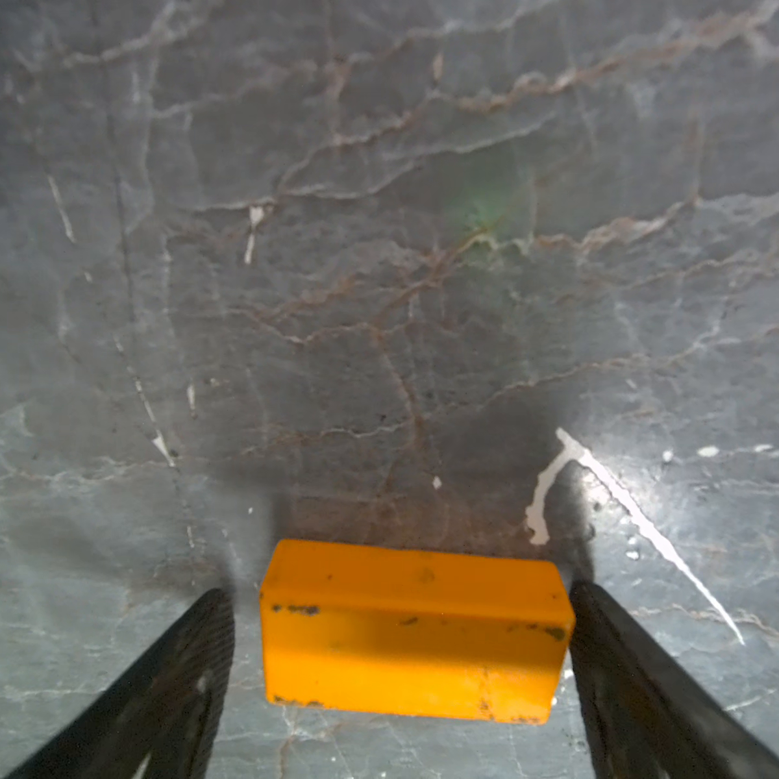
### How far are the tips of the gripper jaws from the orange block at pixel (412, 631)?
I estimate 17 millimeters.

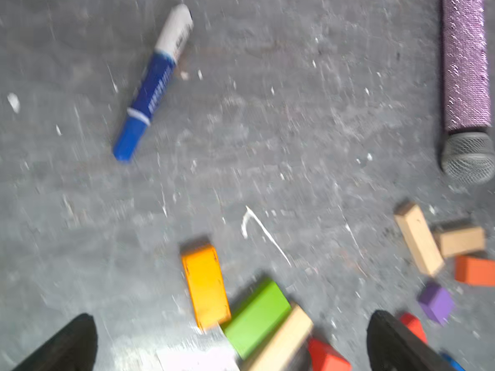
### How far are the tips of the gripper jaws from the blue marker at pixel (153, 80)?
I estimate 185 millimeters.

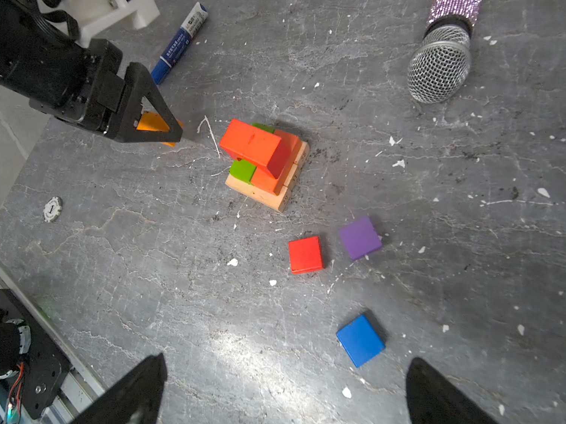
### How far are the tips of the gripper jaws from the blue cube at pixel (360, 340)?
I estimate 138 millimeters.

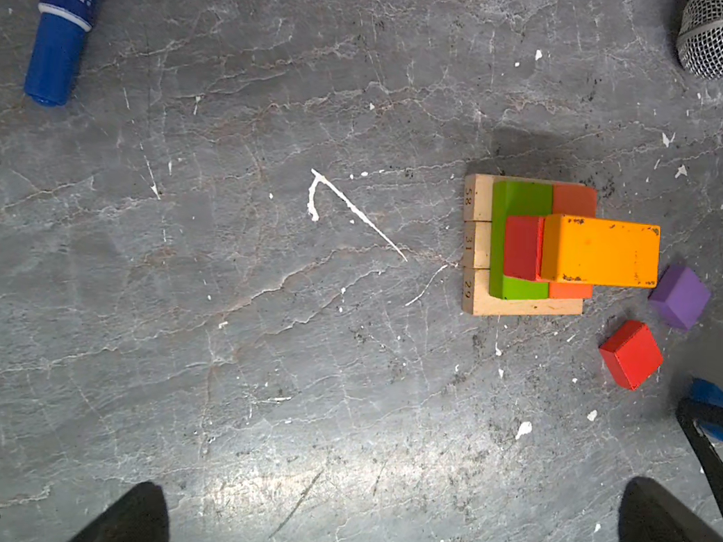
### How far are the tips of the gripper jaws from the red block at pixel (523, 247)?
I estimate 160 millimeters.

